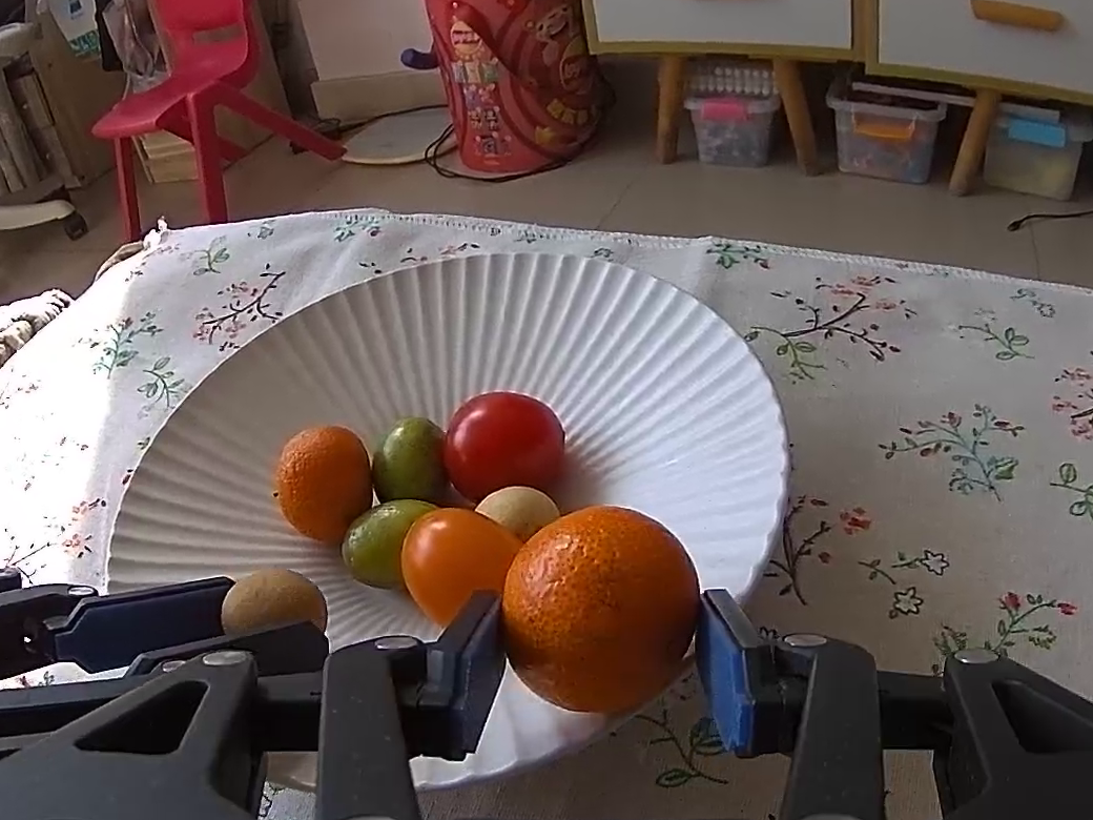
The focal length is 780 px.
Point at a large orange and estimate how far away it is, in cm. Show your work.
Pixel: (602, 591)
Endpoints: (600, 507), (600, 712)
Size in pixels = 712 − 507 = 205 px
Real size ≈ 3.5 cm
Depth = focal length × real size ÷ size in pixels = 780 × 3.5 ÷ 205 = 13.3 cm
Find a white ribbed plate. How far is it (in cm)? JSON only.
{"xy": [666, 406], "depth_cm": 24.4}
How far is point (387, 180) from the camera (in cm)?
126.4
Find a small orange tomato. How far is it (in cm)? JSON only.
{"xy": [456, 553], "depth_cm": 19.5}
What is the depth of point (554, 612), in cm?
12.3
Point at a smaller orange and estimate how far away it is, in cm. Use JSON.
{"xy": [322, 482], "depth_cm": 22.5}
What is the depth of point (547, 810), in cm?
17.9
